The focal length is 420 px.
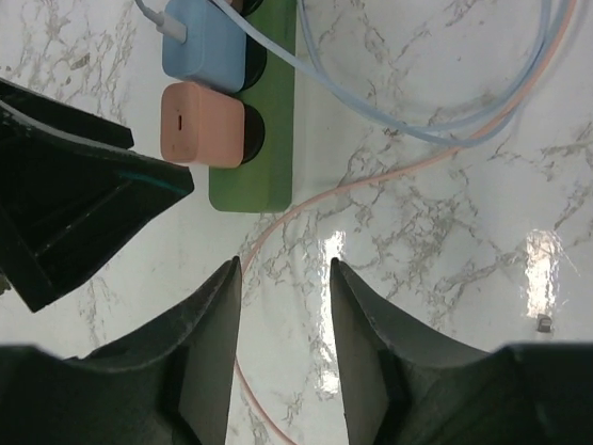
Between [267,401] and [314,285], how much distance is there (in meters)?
0.091

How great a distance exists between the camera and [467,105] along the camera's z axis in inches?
8.89

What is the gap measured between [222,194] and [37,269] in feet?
0.416

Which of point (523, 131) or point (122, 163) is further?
point (523, 131)

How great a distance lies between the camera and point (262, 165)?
0.246 m

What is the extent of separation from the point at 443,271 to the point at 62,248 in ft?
0.623

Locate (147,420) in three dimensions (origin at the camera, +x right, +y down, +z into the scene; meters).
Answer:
(-0.020, 0.026, 0.056)

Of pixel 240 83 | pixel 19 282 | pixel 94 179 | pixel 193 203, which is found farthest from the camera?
pixel 193 203

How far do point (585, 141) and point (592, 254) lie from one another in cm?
5.6

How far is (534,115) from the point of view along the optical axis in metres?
0.212

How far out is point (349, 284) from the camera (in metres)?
0.117

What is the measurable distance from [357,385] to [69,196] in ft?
0.426

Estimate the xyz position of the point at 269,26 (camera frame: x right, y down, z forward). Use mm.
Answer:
(-16, -117, 244)

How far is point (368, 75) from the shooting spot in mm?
248

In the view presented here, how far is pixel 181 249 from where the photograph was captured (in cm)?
31.5

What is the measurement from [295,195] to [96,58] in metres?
0.222

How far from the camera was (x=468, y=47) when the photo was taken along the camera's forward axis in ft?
0.734

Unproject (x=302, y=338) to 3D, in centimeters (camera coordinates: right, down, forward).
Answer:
(0.4, 7.6, 27.6)

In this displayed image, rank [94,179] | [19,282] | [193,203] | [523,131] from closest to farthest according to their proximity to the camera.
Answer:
[19,282] → [94,179] → [523,131] → [193,203]

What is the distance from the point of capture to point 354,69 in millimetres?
252

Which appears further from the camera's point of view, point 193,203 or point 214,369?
point 193,203

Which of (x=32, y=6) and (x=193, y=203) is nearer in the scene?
(x=193, y=203)

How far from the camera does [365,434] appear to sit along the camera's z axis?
8.4 cm
